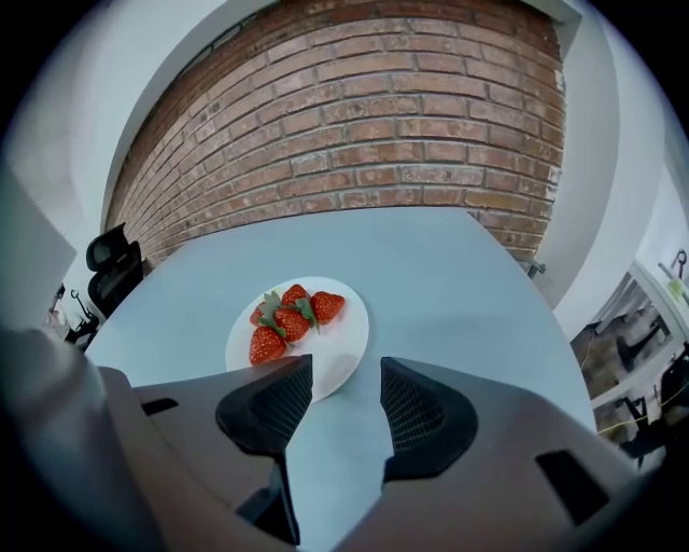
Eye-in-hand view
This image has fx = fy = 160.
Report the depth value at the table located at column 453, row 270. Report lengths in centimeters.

approximately 19.5 cm

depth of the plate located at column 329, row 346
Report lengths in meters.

approximately 0.134 m

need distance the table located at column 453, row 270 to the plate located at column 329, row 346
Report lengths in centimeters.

approximately 18.4 cm

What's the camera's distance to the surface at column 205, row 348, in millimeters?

approximately 152 mm

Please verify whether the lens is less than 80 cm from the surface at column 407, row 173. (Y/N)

Y

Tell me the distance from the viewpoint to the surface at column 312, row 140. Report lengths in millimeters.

approximately 357 mm

